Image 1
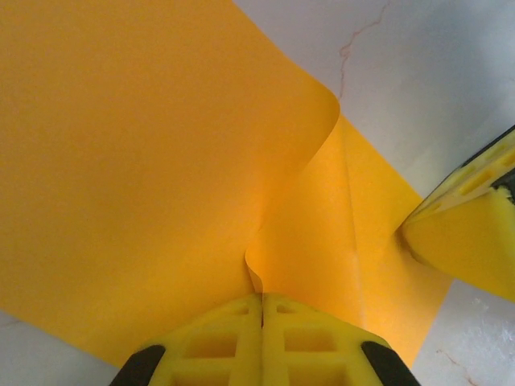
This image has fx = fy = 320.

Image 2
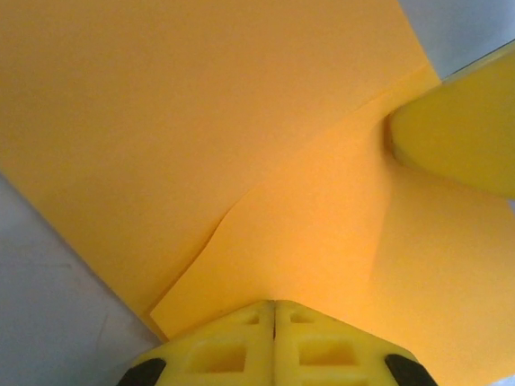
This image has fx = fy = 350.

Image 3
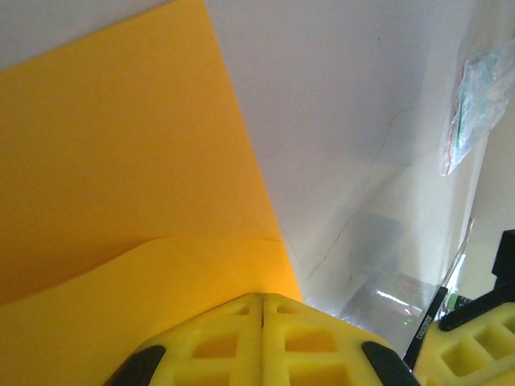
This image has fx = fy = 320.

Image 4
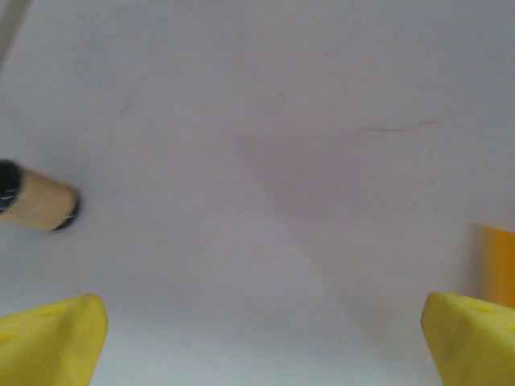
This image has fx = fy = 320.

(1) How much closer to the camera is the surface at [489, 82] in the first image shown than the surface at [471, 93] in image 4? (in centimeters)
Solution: 9.5 centimetres.
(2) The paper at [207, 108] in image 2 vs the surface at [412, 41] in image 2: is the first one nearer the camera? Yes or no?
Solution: Yes.
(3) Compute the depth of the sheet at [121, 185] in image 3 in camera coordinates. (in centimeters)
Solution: Roughly 5.5 centimetres.
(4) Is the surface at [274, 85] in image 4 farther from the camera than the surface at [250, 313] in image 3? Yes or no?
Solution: Yes.
